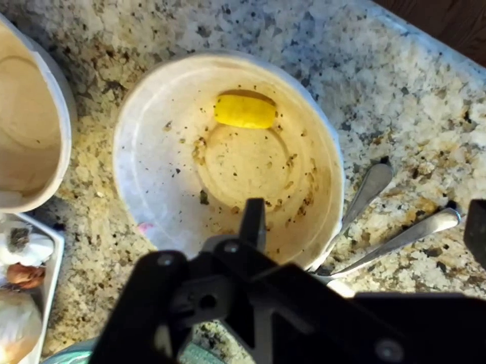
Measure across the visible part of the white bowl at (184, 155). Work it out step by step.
True span ≈ 19.2 cm
Opposite edges: (114, 146), (341, 166)
Span in the image = √((341 - 114)² + (166 - 146)²) = 228 px
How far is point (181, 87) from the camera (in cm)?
30.5
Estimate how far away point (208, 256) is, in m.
0.114
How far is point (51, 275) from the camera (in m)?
0.437
